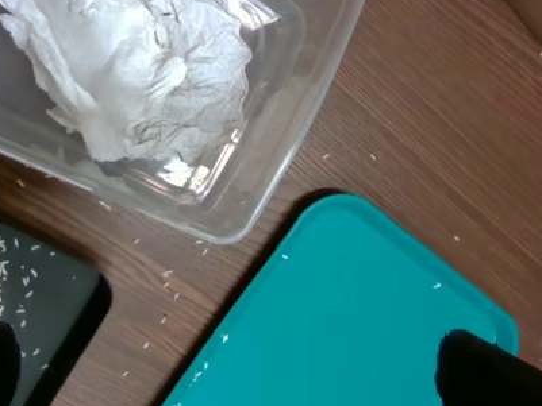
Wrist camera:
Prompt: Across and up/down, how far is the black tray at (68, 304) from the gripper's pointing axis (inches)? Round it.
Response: left by 5 / down by 6

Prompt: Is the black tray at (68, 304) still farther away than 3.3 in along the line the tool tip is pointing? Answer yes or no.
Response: Yes.

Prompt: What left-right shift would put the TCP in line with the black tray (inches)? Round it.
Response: left by 5

